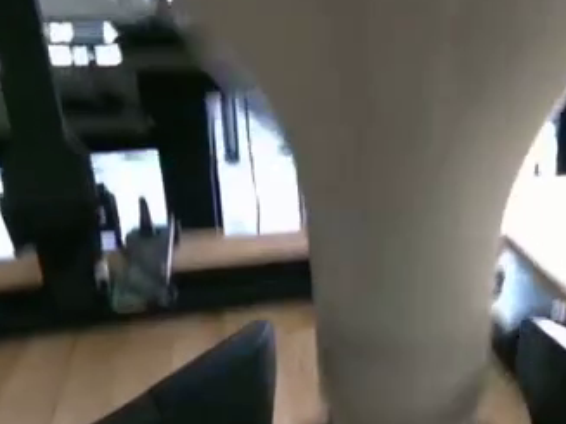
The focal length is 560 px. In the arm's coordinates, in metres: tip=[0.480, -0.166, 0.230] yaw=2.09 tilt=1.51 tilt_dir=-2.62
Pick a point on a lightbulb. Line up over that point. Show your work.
Lightbulb: at (418, 141)
Where the gripper would land: below the image
Offset right in the image: about 0.000 m
Offset up in the image: about -0.009 m (as if seen from straight overhead; perspective puts the point's pixel above the landing spot)
Image right, in the arm's axes = (cos(yaw), sin(yaw)) = (cos(2.09), sin(2.09)) = (-0.496, 0.868)
Image up, in the arm's axes = (-sin(yaw), cos(yaw)) = (-0.868, -0.496)
Move = offset right * image right + offset up * image up = 0.000 * (-0.496, 0.868) + (-0.009) * (-0.868, -0.496) = (0.008, 0.004) m
Goal = tip + move = (0.480, -0.166) + (0.008, 0.004) = (0.488, -0.162) m
Length of the move = sqrt(0.008^2 + 0.004^2) = 0.009 m
Lined up before moving (within 0.02 m)? 0.009 < 0.02, so yes
